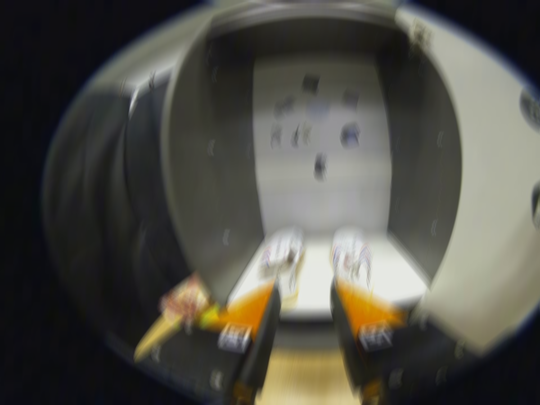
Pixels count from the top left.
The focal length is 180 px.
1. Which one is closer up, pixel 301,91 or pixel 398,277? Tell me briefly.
Pixel 398,277 is closest.
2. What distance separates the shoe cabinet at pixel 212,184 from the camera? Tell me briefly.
The depth is 10.9 inches.
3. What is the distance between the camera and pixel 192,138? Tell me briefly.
Maybe 8.9 inches.
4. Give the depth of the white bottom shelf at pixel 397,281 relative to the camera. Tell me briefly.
That's 9.1 inches.
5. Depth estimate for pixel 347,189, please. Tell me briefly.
About 17.0 inches.
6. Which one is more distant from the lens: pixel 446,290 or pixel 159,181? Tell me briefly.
Pixel 159,181, by depth.
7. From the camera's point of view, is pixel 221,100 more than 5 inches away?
Yes.
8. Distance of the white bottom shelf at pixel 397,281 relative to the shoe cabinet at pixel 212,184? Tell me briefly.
About 14.1 inches.
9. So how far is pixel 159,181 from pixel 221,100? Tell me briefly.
Straight line: 24.4 inches.
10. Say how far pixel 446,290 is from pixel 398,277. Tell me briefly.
roughly 4.2 inches
